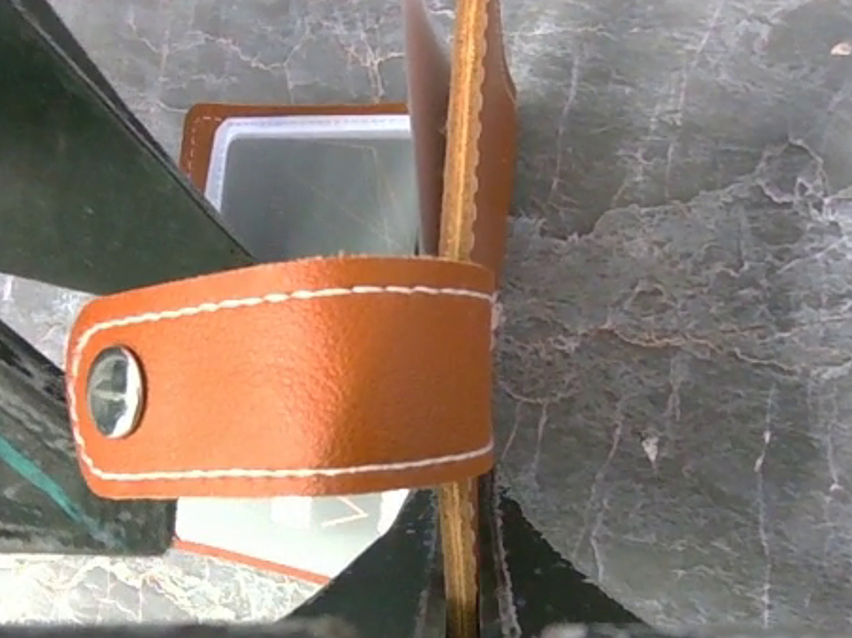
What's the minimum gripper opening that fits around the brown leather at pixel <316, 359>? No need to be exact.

Approximately 2 centimeters.

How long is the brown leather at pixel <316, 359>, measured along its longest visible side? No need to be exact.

Around 4 centimeters long.

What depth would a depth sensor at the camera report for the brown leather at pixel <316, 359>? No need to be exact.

About 7 centimeters from the camera.

